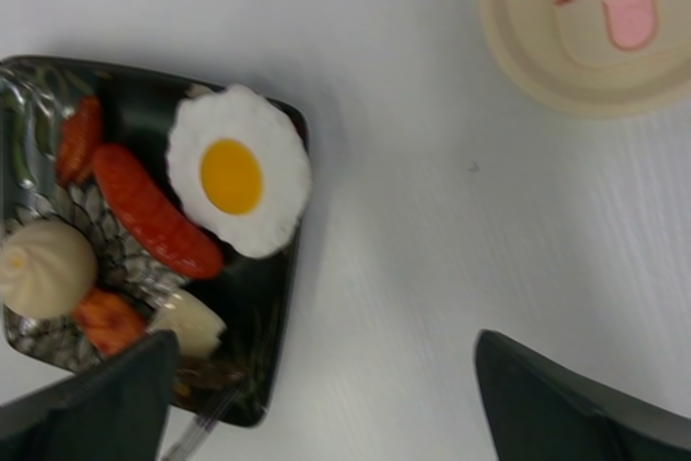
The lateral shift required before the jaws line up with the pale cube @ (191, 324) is 77 millimeters to the left.
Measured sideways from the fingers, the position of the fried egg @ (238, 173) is 45 millimeters to the left.
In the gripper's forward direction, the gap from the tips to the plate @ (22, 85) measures 190 millimeters.
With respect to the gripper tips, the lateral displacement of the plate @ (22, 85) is 171 millimeters to the left.
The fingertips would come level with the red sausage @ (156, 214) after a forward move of 129 millimeters.
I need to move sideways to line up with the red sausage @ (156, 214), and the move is 92 millimeters to the left.
